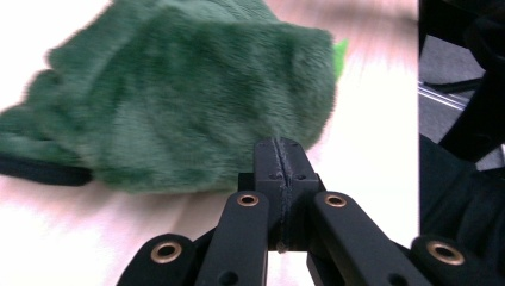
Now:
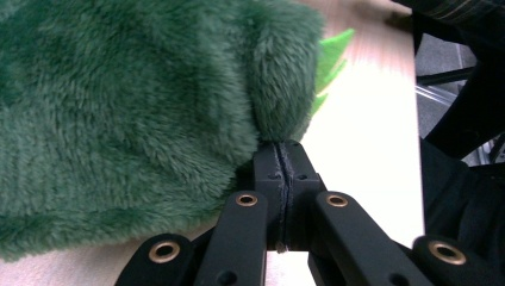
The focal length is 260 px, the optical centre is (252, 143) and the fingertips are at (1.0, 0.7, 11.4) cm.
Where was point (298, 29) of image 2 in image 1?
[317, 48]
